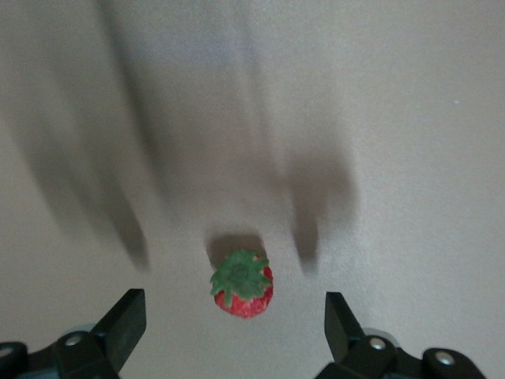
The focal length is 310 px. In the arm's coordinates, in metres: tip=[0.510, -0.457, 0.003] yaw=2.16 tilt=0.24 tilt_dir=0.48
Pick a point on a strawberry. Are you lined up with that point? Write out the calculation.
Strawberry: pixel (242, 283)
Spot straight below the gripper: (235, 308)
Error right in the picture ≈ 0.004 m
Error up in the picture ≈ 0.017 m
Picture right, in the arm's axes = (cos(yaw), sin(yaw)) = (cos(2.16), sin(2.16)) = (-0.556, 0.831)
Picture up, in the arm's axes = (-sin(yaw), cos(yaw)) = (-0.831, -0.556)
Move = error right × picture right + error up × picture up = 0.004 × (-0.556, 0.831) + 0.017 × (-0.831, -0.556) = (-0.016, -0.006) m
Target = tip + move = (0.510, -0.457) + (-0.016, -0.006) = (0.494, -0.463) m
Length of the move = √((-0.016)² + (-0.006)²) = 0.017 m
Lined up (within 0.02 m)? 0.017 < 0.02, so yes
